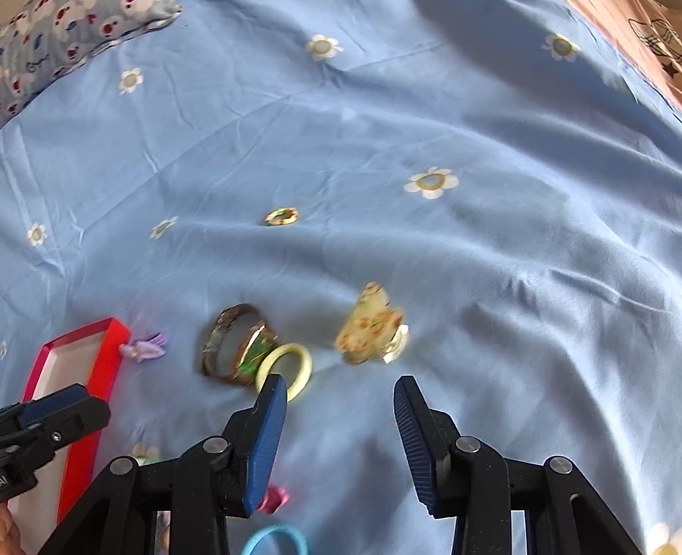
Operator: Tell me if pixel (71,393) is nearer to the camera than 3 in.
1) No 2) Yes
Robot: 1
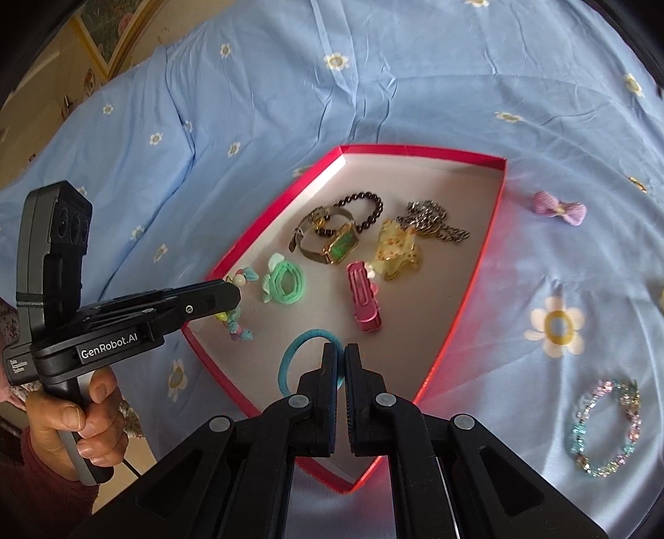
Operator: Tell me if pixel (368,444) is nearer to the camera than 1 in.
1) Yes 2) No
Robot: 2
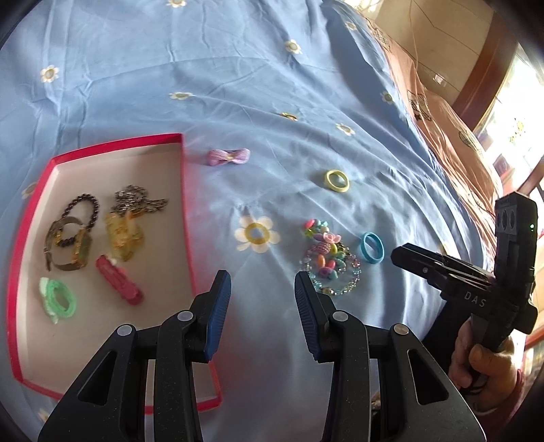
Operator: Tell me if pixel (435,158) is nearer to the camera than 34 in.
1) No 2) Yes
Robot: 2
